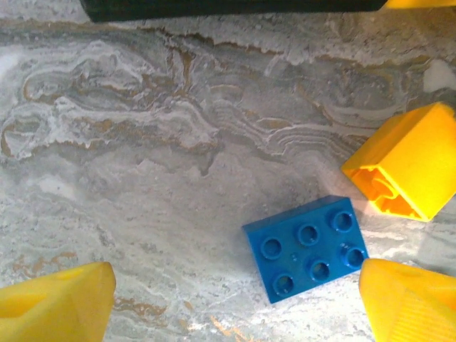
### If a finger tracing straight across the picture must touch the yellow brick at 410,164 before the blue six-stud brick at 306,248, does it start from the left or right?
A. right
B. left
A

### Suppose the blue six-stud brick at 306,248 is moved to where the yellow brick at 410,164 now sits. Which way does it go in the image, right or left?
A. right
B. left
A

